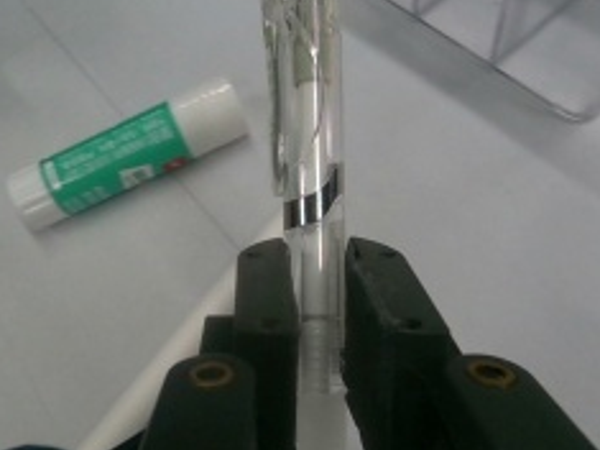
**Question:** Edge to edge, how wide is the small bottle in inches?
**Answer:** 0.9

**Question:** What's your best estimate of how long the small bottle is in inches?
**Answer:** 3.7

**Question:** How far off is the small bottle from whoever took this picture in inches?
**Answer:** 8.4

